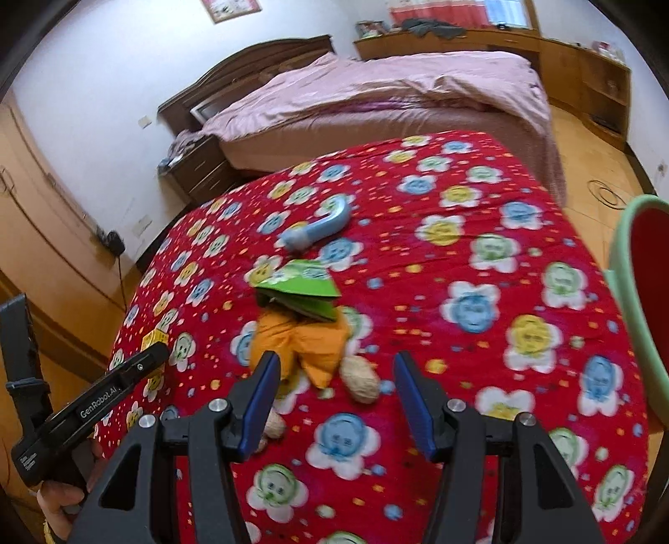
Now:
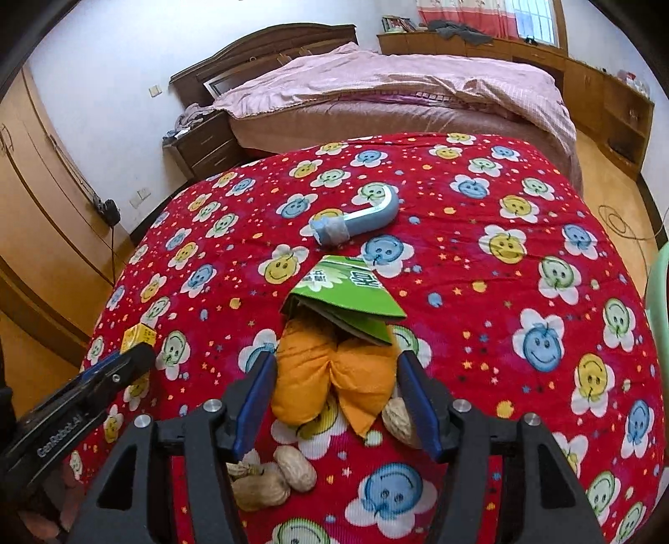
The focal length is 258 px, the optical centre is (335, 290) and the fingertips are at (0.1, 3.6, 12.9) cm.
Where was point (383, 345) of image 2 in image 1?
[330, 321]
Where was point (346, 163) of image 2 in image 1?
[314, 180]
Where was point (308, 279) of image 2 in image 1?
[271, 277]
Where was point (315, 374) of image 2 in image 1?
[281, 344]
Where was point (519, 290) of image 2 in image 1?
[451, 266]
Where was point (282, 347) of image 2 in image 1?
[258, 328]
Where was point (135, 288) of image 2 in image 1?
[148, 305]
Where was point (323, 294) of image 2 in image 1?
[278, 285]
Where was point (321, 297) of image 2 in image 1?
[276, 287]
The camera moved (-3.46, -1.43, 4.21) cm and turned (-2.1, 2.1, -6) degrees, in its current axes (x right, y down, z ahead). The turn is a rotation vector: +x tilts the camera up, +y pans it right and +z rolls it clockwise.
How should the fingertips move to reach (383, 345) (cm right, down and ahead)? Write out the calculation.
Same point in image 1: (330, 321)
Lens distortion: small
Corrected for the turn = (330, 321) rotated by (2.1, -2.1, 6) degrees = (318, 310)
Parallax in x = 318 - 383 = -65 px
Pixels from centre = 318 - 335 = -17 px
Depth = (focal length * move right - pixels from centre * move ahead) / parallax = (258 * (-3.46) - (-17) * 4.21) / (-65) = (-892.68 - (-71.57)) / (-65) = -821.11 / (-65) = 12.6 cm
Right of the camera = (x - centre x) * depth / focal length = (383 - 335) * 12.6 / 258 = 2.3 cm
Down from the camera = (y - centre y) * depth / focal length = (345 - 290) * 12.6 / 258 = 2.7 cm
Offset = (right, down, depth) - fingertips = (2.3, 2.7, 12.6) - (0.1, 3.6, 12.9) = (2.2, -0.9, -0.3) cm
Would the fingertips close on that exact spot? maybe
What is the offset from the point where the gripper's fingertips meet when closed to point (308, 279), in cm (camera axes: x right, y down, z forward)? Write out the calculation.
Same point in image 1: (271, 277)
Lens distortion: small
Corrected for the turn = (271, 277) rotated by (2.1, -2.1, 6) degrees = (263, 260)
Parallax in x = 263 - 308 = -45 px
Pixels from centre = 263 - 335 = -72 px
Depth = (focal length * move right - pixels from centre * move ahead) / parallax = (258 * (-3.46) - (-72) * 4.21) / (-45) = (-892.68 - (-303.12)) / (-45) = -589.56 / (-45) = 13.1 cm
Right of the camera = (x - centre x) * depth / focal length = (308 - 335) * 13.1 / 258 = -1.4 cm
Down from the camera = (y - centre y) * depth / focal length = (279 - 290) * 13.1 / 258 = -0.6 cm
Offset = (right, down, depth) - fingertips = (-1.4, -0.6, 13.1) - (0.1, 3.6, 12.9) = (-1.5, -4.2, 0.2) cm
Would the fingertips close on that exact spot? no
